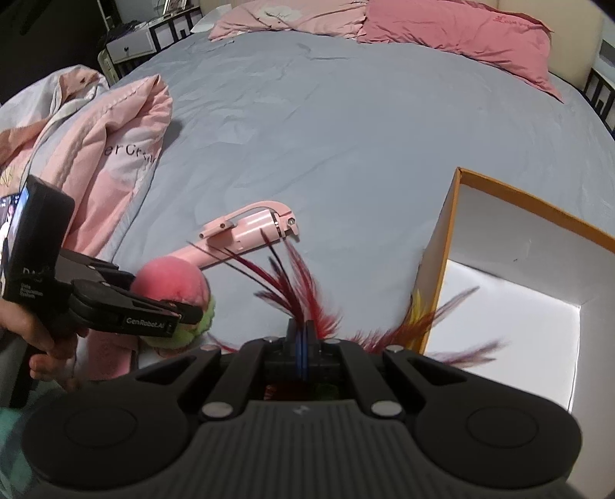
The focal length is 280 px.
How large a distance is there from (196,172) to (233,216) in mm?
162

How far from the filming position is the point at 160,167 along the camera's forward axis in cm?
42.6

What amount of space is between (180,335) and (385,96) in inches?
20.60

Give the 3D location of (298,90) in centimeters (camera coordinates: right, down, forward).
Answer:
(-0.8, -33.6, 51.0)

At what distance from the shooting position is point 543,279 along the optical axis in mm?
215

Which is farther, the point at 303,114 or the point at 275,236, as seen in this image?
the point at 303,114

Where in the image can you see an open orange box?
[441,245]

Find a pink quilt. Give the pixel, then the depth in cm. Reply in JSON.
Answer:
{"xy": [107, 153], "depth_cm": 33.9}

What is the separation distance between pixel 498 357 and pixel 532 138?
0.459 m

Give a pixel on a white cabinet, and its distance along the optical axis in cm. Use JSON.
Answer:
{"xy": [130, 42], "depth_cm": 99.9}

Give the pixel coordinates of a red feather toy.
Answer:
[296, 284]

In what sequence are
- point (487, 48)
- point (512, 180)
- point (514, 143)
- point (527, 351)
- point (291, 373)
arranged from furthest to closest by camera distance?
point (487, 48) > point (514, 143) > point (512, 180) > point (527, 351) > point (291, 373)

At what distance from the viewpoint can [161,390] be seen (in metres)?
0.058

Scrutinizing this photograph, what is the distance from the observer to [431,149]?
0.379 m

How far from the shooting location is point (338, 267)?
292 mm

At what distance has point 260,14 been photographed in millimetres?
844

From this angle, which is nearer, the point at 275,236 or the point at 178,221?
the point at 275,236

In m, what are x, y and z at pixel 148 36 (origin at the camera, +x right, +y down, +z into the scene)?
(-0.770, -1.106, 0.955)

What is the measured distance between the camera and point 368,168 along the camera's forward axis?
365 millimetres

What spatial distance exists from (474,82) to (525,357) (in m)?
0.647

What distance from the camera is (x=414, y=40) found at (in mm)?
663
